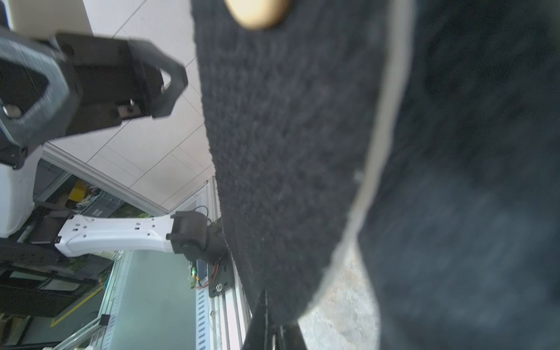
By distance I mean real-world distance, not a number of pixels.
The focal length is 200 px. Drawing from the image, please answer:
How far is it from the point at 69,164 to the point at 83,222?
13.35 inches

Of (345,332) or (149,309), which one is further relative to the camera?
(149,309)

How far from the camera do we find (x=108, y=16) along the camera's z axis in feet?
1.46

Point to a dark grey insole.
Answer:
(470, 182)

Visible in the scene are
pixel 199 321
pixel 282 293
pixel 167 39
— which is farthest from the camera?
pixel 167 39

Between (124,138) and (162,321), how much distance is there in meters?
0.51

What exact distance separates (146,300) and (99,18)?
0.69 metres

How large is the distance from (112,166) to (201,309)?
1.722 feet

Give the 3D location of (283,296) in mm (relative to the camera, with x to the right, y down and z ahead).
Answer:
(5, 37, 70)

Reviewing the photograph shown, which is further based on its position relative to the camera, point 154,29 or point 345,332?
point 154,29

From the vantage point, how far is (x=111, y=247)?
0.39 m

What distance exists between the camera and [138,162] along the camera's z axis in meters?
0.67

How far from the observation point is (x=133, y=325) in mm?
569

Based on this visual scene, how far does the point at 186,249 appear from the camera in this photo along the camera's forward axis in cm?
44.5

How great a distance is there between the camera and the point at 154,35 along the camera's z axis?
48.3 cm

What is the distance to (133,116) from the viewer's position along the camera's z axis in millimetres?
220

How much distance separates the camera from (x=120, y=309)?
64.2cm

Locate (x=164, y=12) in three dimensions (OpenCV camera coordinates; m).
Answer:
(-0.253, -0.382, 0.464)
